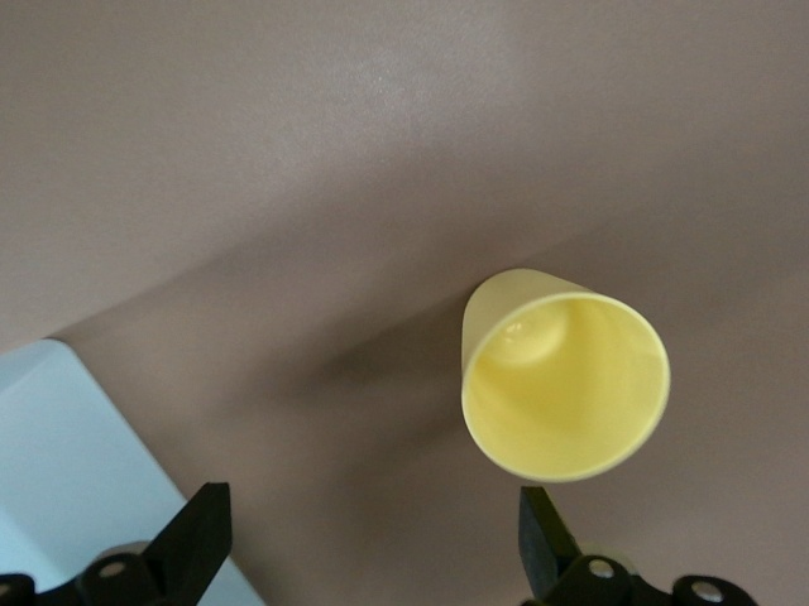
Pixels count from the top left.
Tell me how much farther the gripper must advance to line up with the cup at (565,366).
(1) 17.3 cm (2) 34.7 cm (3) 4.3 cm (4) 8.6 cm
4
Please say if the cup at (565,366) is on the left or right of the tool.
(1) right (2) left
1
